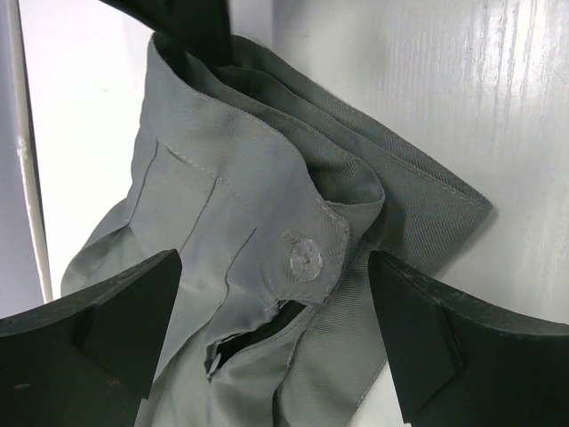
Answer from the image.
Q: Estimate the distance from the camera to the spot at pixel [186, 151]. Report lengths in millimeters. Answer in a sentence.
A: The range from the camera to the spot at pixel [186, 151] is 165 mm.
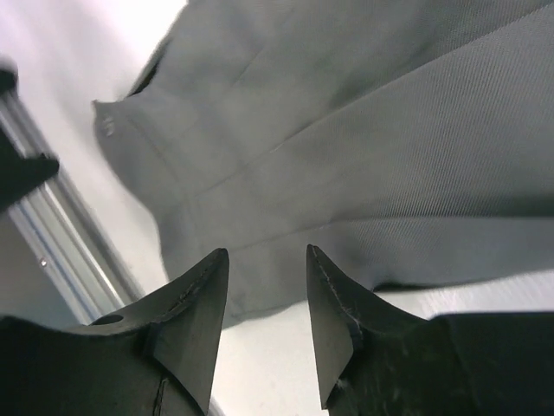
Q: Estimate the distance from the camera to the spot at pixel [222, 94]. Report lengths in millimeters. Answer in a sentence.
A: The range from the camera to the spot at pixel [222, 94] is 194 mm.
